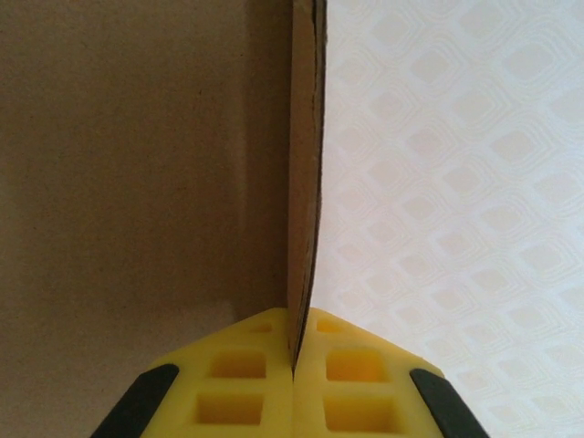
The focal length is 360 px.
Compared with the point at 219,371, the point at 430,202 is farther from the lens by 26.9cm.
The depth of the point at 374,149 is 35.0cm.
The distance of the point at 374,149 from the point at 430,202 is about 7.4cm.
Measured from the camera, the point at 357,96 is 34.0cm away.
